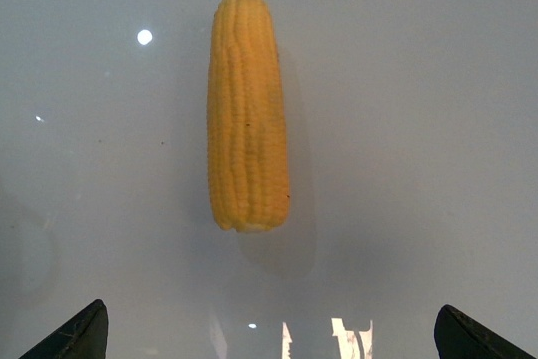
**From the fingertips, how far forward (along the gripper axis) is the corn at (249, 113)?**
154 millimeters or so.

